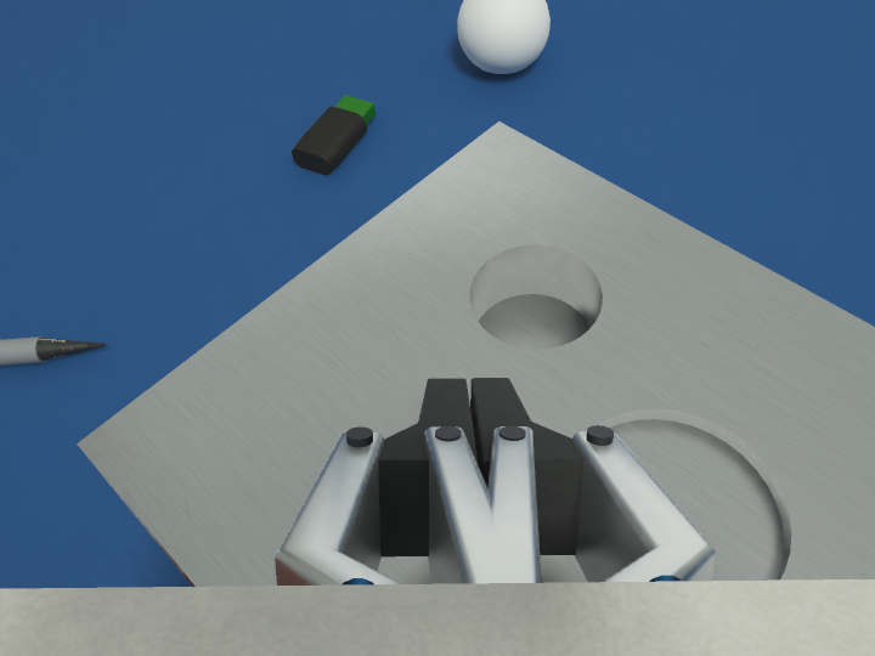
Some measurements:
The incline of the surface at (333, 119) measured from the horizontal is 0 degrees.
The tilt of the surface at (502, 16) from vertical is 42 degrees.
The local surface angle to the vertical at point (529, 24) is 26 degrees.
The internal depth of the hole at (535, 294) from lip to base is 0.023 metres.
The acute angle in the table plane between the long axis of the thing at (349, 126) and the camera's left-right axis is 62 degrees.
